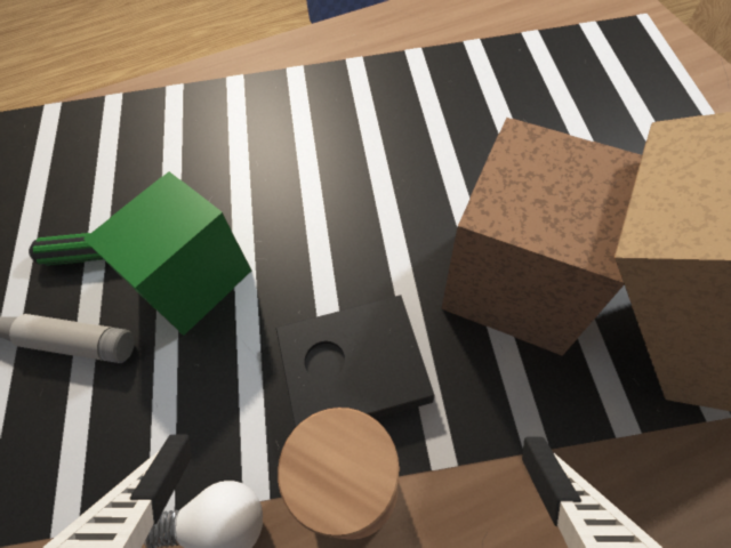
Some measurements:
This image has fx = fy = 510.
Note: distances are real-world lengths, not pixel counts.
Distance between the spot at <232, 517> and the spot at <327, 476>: 55 mm
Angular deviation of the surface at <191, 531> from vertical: 55°
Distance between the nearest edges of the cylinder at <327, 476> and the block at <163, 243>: 97 mm
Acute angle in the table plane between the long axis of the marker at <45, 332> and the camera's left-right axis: 10°
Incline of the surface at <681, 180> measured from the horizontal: 32°
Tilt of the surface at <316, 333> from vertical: 90°
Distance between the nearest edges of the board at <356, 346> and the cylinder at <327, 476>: 6 mm
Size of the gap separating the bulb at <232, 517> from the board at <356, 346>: 29 mm
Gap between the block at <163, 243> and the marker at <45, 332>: 16 mm
